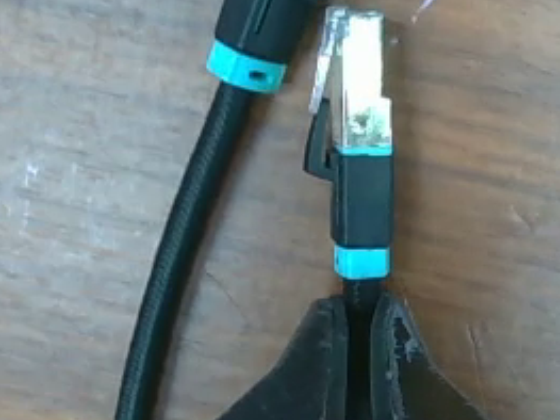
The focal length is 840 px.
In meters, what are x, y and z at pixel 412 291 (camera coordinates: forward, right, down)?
(0.149, 0.024, 0.015)

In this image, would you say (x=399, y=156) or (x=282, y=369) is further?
(x=399, y=156)

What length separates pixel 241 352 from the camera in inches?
6.18

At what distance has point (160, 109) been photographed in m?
0.15

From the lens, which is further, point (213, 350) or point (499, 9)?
point (213, 350)

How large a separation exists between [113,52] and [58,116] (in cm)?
1.5

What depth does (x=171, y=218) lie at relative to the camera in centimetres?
15.1

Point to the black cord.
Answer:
(354, 288)

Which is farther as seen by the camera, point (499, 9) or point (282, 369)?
point (499, 9)

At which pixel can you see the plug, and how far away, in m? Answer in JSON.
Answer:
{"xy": [354, 107], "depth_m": 0.130}

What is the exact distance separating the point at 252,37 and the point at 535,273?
63 millimetres

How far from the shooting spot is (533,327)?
5.77 inches

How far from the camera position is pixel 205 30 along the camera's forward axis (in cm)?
14.5

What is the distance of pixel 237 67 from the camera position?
136mm

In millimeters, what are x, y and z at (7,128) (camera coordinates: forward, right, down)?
(155, -48, -14)

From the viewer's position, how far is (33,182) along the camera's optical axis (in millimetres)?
156

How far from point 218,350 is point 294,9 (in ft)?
0.21

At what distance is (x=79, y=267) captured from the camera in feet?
0.52

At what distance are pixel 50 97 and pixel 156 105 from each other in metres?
0.02
